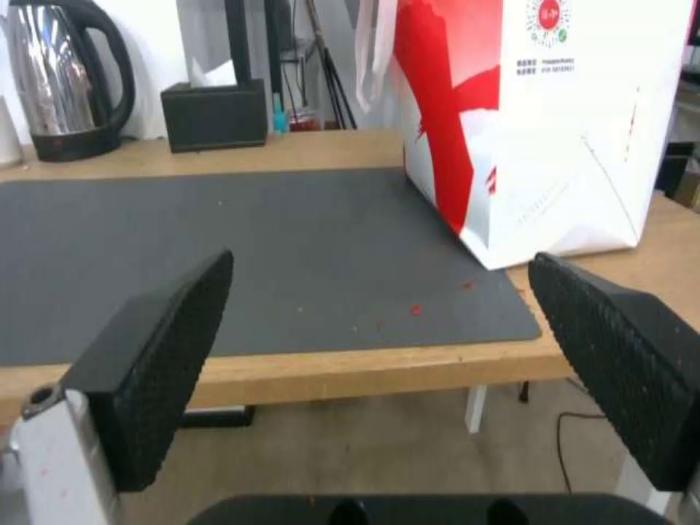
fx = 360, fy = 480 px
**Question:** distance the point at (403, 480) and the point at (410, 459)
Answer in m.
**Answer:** Approximately 0.066 metres

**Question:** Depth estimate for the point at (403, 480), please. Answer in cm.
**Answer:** Approximately 112.3 centimetres

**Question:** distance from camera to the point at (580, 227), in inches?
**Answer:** Approximately 15.1 inches

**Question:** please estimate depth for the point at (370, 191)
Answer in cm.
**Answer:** Approximately 57.1 centimetres

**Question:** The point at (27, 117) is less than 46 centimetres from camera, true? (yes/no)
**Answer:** No

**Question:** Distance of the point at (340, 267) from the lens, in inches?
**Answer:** Approximately 15.8 inches

